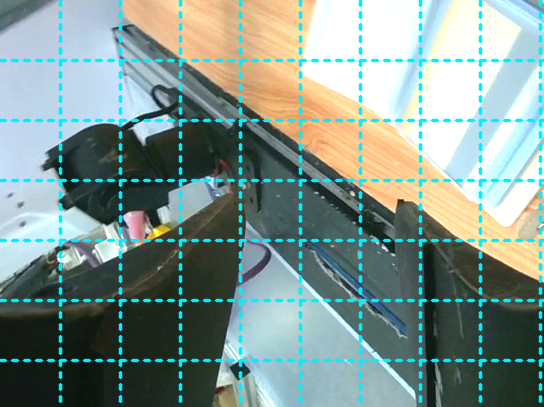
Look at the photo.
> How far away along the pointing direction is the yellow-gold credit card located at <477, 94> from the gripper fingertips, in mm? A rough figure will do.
The yellow-gold credit card located at <477, 94> lies ahead of the gripper tips, along the gripper axis, by 67 mm.
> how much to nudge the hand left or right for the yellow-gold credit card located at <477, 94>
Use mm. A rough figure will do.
With respect to the gripper tips, the lateral displacement of the yellow-gold credit card located at <477, 94> is 69 mm right.
